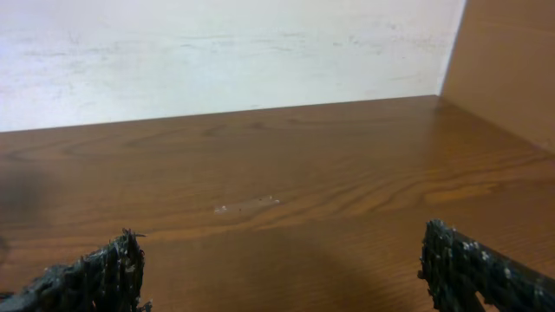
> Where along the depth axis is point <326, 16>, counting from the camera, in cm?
It's roughly 55.9 cm from the lens.
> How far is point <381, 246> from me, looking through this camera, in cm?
Roughly 30.5 cm.
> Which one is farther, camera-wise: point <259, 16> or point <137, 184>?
Point <259, 16>, it's more distant.
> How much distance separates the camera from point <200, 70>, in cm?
Point <200, 70> sits about 56.3 cm away.
